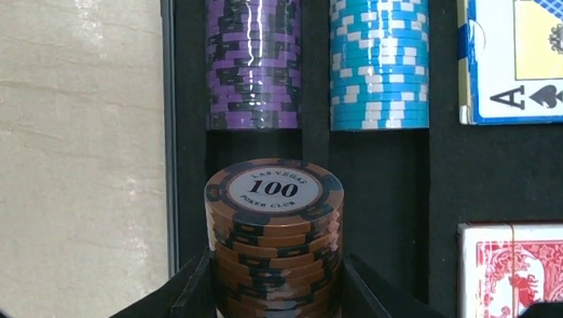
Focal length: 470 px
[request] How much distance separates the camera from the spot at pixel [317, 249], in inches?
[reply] Roughly 4.8 in.
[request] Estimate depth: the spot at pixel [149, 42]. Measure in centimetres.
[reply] Approximately 24.5 cm.
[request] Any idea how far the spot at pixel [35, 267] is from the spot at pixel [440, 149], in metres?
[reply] roughly 0.220 m
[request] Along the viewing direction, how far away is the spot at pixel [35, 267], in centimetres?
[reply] I'd estimate 25.8 cm.
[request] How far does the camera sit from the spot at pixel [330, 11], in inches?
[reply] 7.3 in, roughly.
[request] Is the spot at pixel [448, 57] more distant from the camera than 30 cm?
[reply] No
